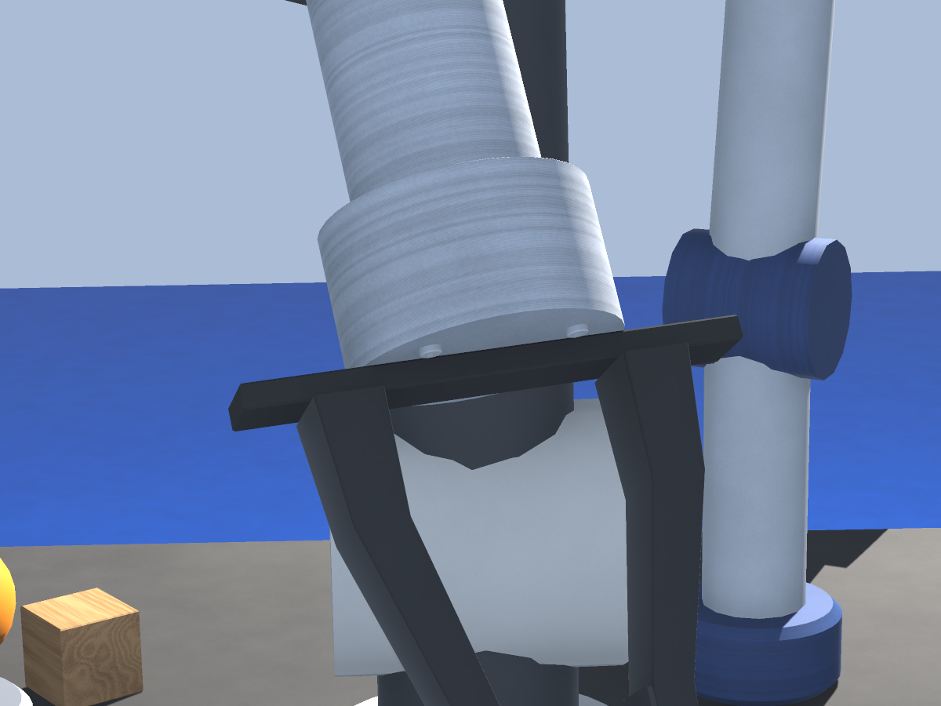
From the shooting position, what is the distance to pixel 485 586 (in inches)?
30.61

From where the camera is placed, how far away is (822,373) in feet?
3.079

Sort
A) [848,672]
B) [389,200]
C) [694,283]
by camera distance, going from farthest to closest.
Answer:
[848,672], [694,283], [389,200]

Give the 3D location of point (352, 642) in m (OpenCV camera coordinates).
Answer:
(-0.041, 0.100, 0.785)

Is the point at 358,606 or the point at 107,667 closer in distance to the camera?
the point at 358,606

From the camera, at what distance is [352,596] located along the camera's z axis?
775mm

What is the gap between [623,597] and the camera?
784 mm

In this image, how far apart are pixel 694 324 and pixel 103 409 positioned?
12.879 feet

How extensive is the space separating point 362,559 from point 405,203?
77mm

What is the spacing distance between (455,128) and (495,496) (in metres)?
0.297

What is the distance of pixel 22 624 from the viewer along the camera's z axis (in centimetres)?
98.5

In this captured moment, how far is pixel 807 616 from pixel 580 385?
351.9 centimetres

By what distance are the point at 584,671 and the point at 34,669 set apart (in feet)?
0.787

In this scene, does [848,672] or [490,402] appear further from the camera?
[848,672]

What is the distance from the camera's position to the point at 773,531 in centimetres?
95.5

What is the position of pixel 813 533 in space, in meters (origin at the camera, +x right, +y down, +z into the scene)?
(0.178, 0.094, 1.180)

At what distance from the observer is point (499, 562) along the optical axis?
0.777m

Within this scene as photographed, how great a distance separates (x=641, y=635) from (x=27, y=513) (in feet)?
10.955

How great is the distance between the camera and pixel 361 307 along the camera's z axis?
492 millimetres

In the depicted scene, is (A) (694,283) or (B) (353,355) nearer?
(B) (353,355)

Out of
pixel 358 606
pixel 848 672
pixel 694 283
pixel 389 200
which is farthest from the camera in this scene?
pixel 848 672

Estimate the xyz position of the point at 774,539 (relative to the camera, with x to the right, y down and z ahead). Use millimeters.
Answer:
(128, 79, 956)

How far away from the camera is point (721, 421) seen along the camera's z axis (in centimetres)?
95.0
